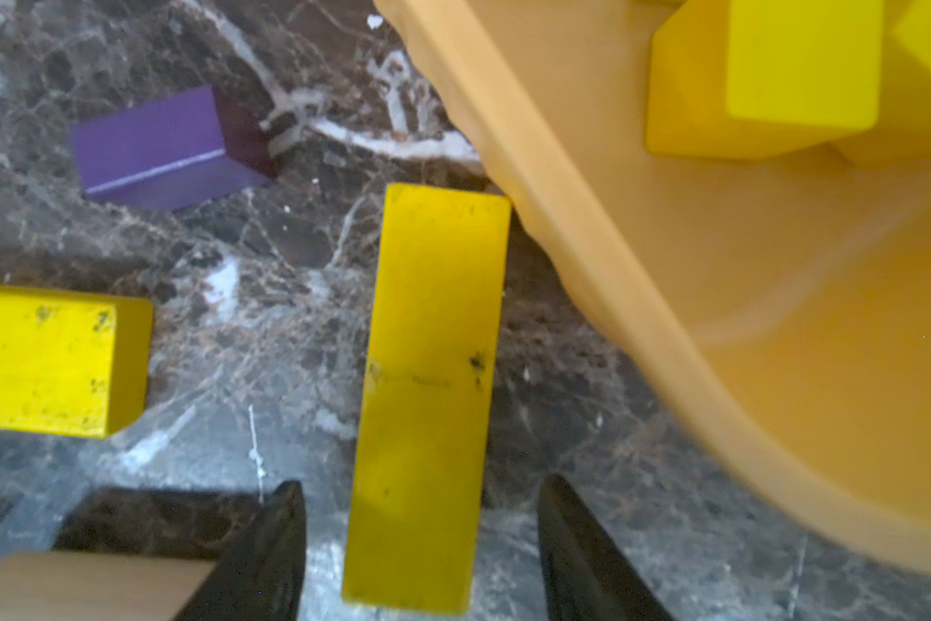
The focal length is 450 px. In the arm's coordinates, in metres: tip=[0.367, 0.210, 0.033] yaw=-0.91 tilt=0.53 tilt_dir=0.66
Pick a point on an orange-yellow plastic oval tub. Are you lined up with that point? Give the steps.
Orange-yellow plastic oval tub: at (829, 306)
Going straight down, the gripper lands at: (422, 461)
Gap right in the image ≈ 0.098 m
Gap up in the image ≈ 0.039 m
Image right, in the arm's axes = (cos(yaw), sin(yaw)) = (cos(-0.91), sin(-0.91)) = (0.614, -0.790)
Image up, in the arm's axes = (-sin(yaw), cos(yaw)) = (0.790, 0.614)
Move = gap right · image right + gap up · image up = 0.098 · (0.614, -0.790) + 0.039 · (0.790, 0.614) = (0.091, -0.053) m
New position = tip + move = (0.367, 0.210) + (0.091, -0.053) = (0.458, 0.157) m
Length of the move = √(0.091² + (-0.053)²) = 0.105 m
Lined up (within 0.02 m)? 0.105 ≥ 0.02, so no
